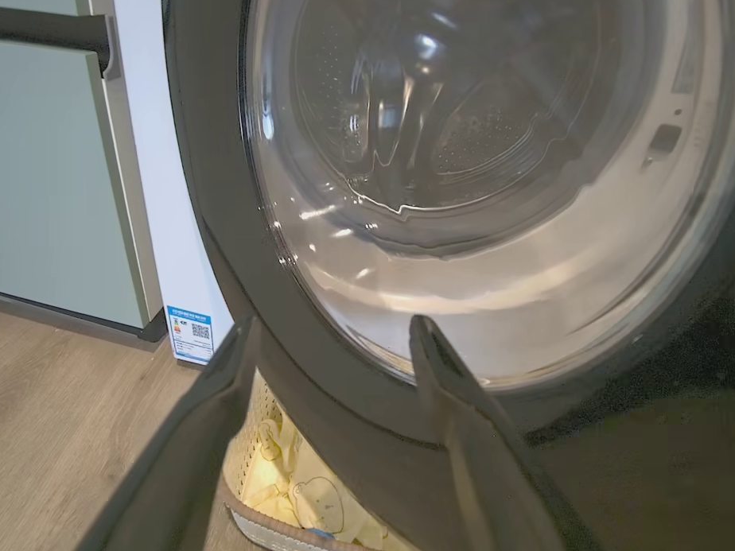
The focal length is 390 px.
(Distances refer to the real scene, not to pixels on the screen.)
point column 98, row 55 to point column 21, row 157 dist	6.8 inches
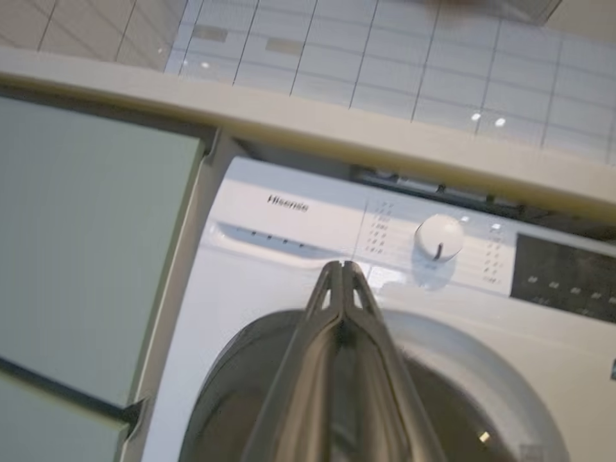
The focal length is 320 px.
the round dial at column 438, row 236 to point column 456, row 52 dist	26.3 inches
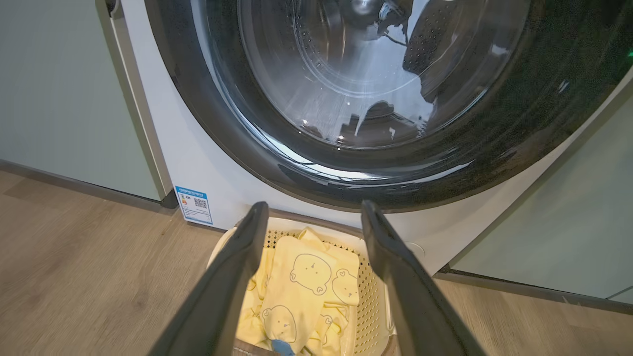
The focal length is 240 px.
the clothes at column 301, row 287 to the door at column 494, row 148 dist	13.6 inches
